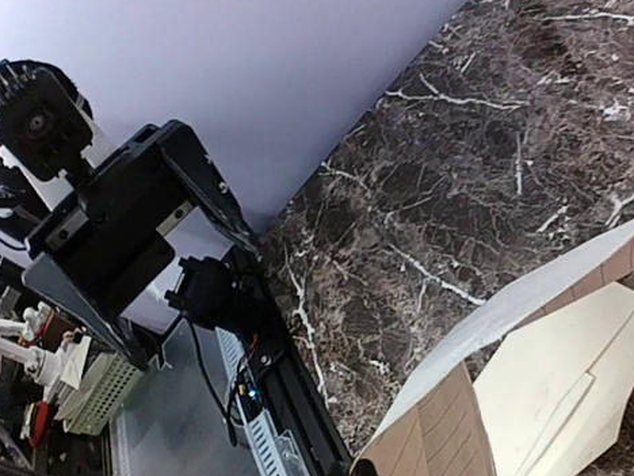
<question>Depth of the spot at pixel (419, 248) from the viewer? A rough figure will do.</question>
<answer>21 inches.</answer>
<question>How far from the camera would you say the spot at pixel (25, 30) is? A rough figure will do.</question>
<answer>22 inches.</answer>
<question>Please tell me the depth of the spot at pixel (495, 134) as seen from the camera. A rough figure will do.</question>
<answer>21 inches.</answer>
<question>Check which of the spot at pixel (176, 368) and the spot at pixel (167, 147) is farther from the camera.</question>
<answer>The spot at pixel (176, 368).</answer>
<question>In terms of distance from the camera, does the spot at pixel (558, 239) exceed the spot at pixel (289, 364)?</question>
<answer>No.</answer>
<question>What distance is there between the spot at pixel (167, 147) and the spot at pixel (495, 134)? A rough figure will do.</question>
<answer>17 inches.</answer>
